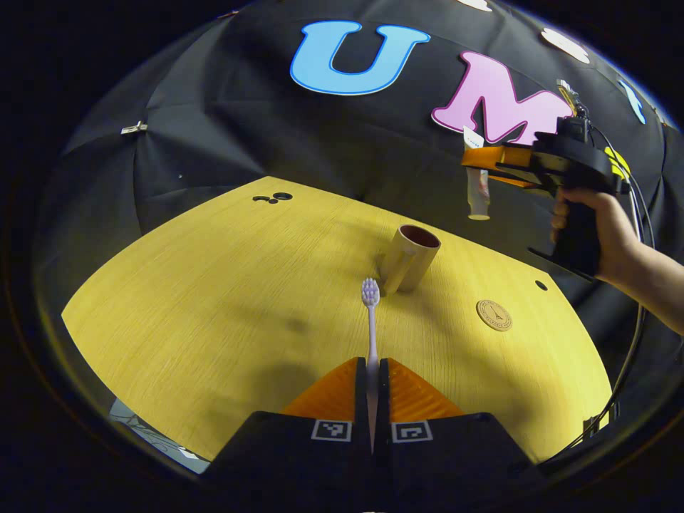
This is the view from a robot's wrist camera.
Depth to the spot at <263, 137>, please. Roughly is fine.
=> 55 centimeters.
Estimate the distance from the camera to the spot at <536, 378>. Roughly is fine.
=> 22 centimeters.
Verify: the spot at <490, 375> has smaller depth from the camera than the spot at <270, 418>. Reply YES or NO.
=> NO.
